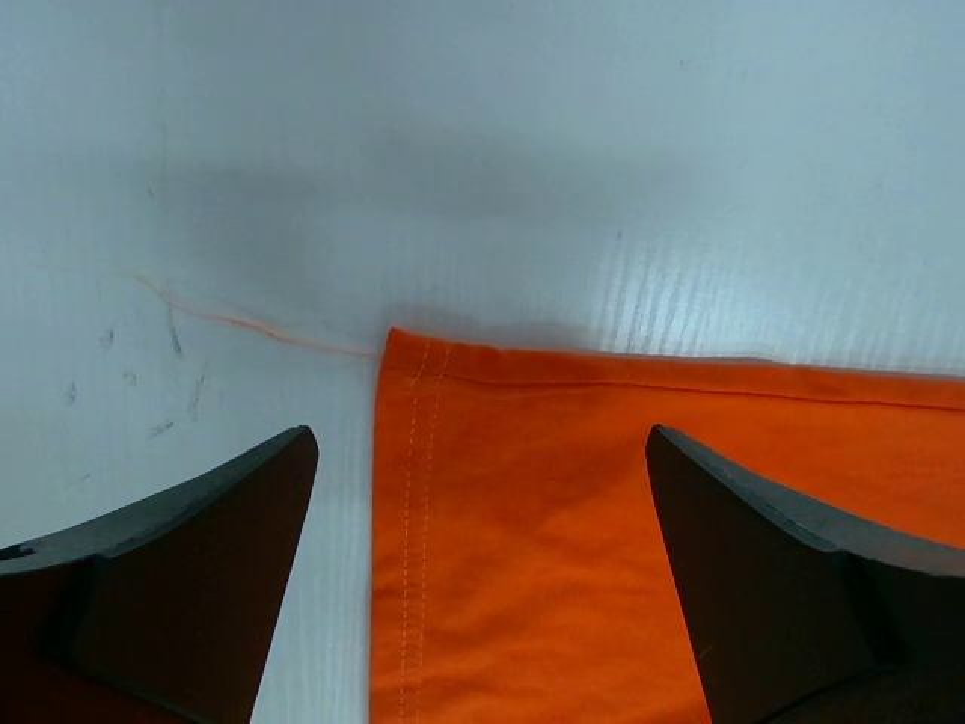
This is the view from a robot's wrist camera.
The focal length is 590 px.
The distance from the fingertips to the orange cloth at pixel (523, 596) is 79 mm.
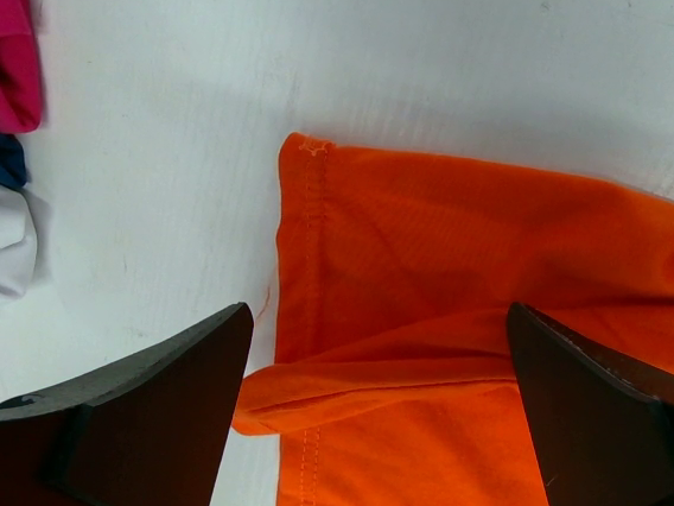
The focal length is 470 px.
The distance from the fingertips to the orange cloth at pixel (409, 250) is 31 mm.
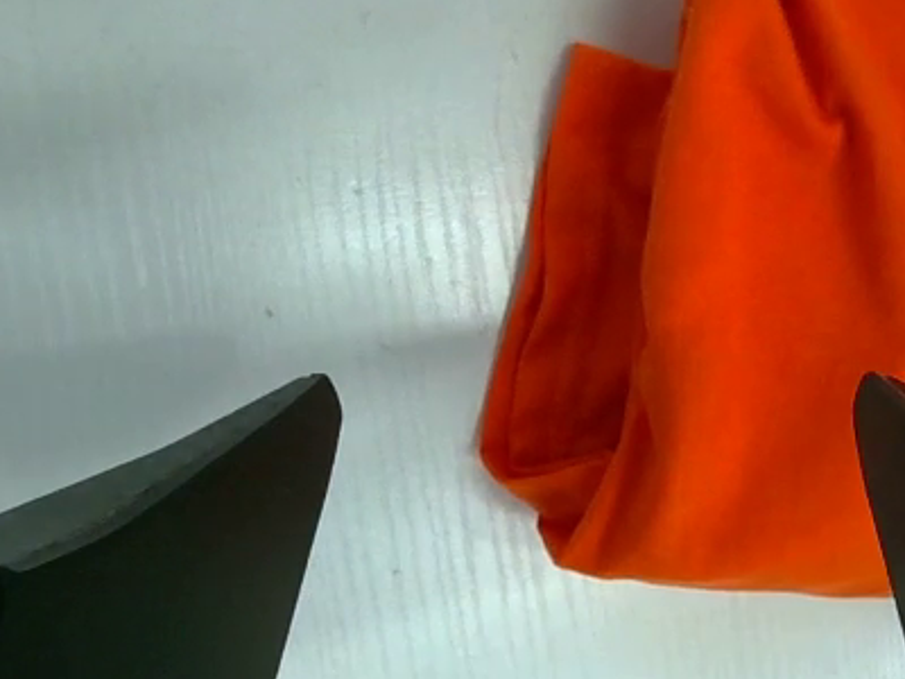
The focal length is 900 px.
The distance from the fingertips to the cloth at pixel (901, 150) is 111 mm.
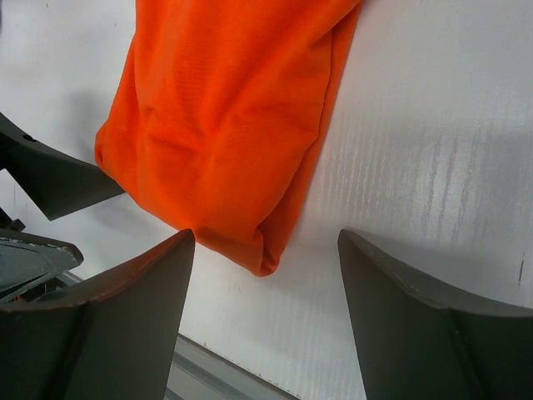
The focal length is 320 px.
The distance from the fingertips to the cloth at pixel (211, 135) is 62 mm.
